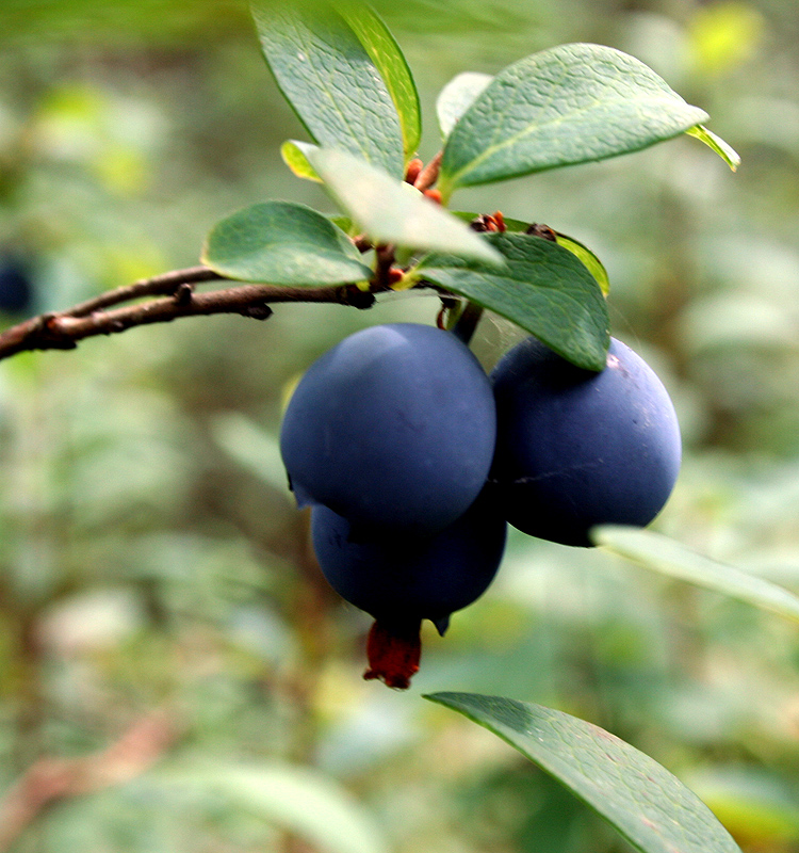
Along its longest axis, how long is the blue berry cluster (centimeters)? Answer in a sentence. The estimate for the length of the blue berry cluster is 1.8 cm.
From where this photo was taken, how far away is the green leaf at pixel column 561, row 116 (centimeters)? Answer in a sentence. From the lens, the green leaf at pixel column 561, row 116 is about 6.0 cm away.
